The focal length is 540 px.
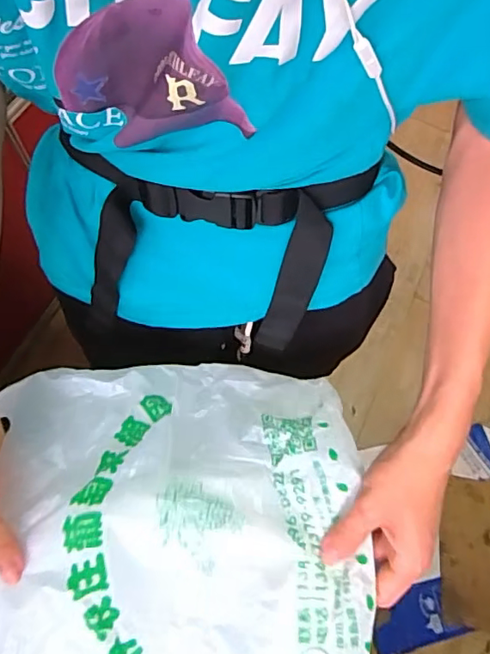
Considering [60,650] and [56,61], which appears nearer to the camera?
[56,61]

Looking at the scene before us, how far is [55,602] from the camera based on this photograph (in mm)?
431

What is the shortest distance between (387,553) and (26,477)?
290mm

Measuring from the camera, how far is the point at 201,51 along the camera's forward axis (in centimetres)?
22.3

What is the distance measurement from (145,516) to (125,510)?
1.6 centimetres

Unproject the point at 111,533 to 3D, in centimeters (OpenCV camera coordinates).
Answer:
(-10.1, 14.1, 43.9)

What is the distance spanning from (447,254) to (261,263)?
14.2 centimetres

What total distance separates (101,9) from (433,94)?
0.185m

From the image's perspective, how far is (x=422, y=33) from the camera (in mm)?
226

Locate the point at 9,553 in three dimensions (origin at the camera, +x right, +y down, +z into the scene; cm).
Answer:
(-17.3, 15.3, 42.8)

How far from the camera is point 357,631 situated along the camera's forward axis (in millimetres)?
442

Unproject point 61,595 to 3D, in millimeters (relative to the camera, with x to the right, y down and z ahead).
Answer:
(-133, 179, 430)

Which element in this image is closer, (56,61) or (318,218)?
(56,61)

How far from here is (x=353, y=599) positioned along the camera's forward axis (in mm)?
449

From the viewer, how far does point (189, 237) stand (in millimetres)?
427

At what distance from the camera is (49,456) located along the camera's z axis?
0.477 metres

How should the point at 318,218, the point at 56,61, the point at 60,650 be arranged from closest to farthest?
the point at 56,61
the point at 318,218
the point at 60,650

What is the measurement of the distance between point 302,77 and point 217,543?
13.74 inches

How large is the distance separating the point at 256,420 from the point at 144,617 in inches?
6.56

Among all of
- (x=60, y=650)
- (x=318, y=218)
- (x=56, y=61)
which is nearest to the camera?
(x=56, y=61)

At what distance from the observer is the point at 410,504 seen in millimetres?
427

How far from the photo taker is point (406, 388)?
4.522 feet
